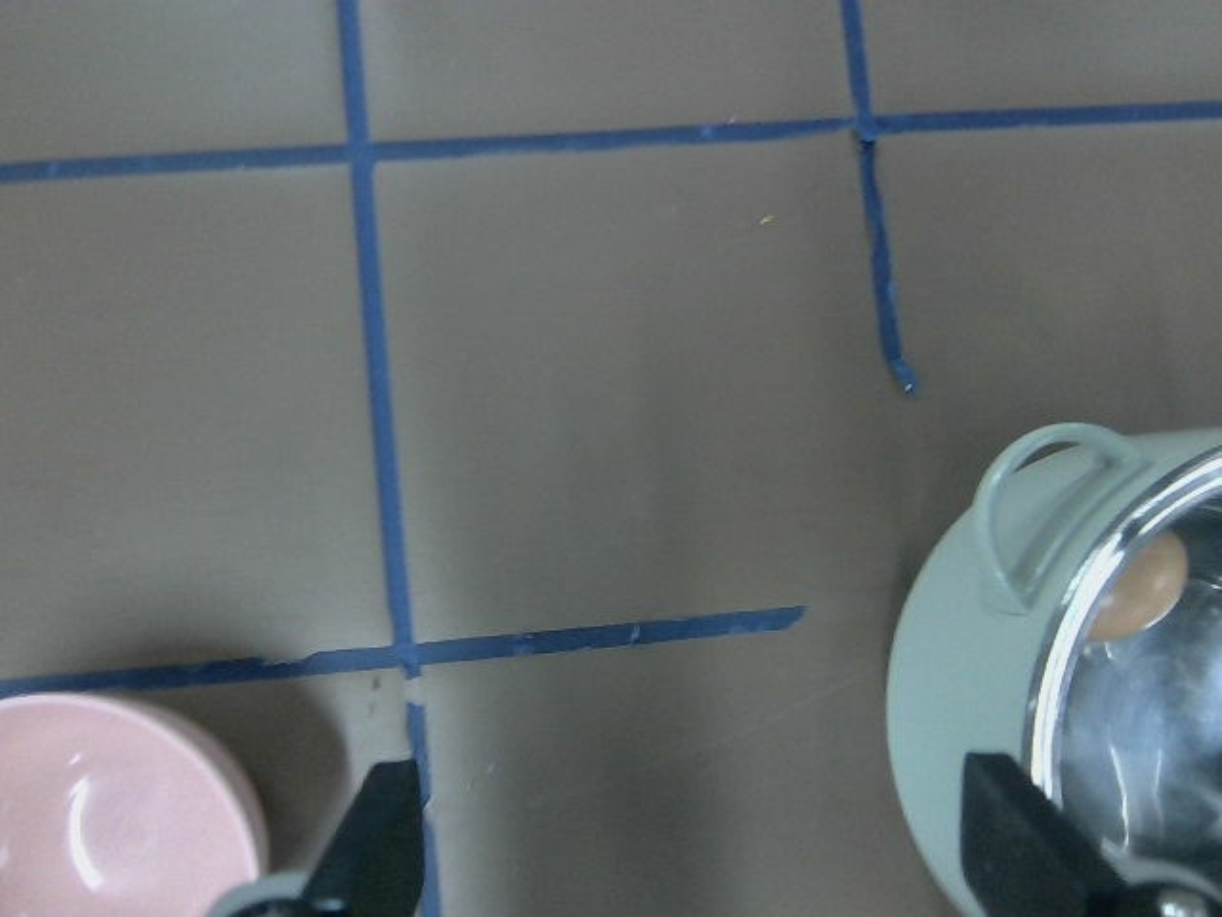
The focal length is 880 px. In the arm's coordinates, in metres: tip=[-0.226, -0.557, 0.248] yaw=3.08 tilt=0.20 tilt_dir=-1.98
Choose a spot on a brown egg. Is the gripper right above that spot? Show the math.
Brown egg: pixel (1148, 591)
Going straight down, the gripper lands at: (607, 627)
Offset right in the image ≈ 0.214 m
Offset up in the image ≈ 0.018 m
Image right, in the arm's axes = (cos(yaw), sin(yaw)) = (cos(3.08), sin(3.08)) = (-0.998, 0.062)
Image up, in the arm's axes = (-sin(yaw), cos(yaw)) = (-0.062, -0.998)
Move = offset right × image right + offset up × image up = 0.214 × (-0.998, 0.062) + 0.018 × (-0.062, -0.998) = (-0.215, -0.005) m
Goal = tip + move = (-0.226, -0.557) + (-0.215, -0.005) = (-0.441, -0.562) m
Distance to move = √((-0.215)² + (-0.005)²) = 0.215 m
Lined up (within 0.02 m)? 0.215 ≥ 0.02, so no
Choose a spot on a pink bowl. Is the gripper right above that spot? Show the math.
Pink bowl: pixel (128, 812)
Going straight down, the gripper lands at: (607, 627)
Offset right in the image ≈ -0.212 m
Offset up in the image ≈ -0.076 m
Image right, in the arm's axes = (cos(yaw), sin(yaw)) = (cos(3.08), sin(3.08)) = (-0.998, 0.062)
Image up, in the arm's axes = (-sin(yaw), cos(yaw)) = (-0.062, -0.998)
Move = offset right × image right + offset up × image up = -0.212 × (-0.998, 0.062) + (-0.076) × (-0.062, -0.998) = (0.216, 0.063) m
Goal = tip + move = (-0.226, -0.557) + (0.216, 0.063) = (-0.010, -0.494) m
Distance to move = √(0.216² + 0.063²) = 0.225 m
Lined up (within 0.02 m)? 0.225 ≥ 0.02, so no
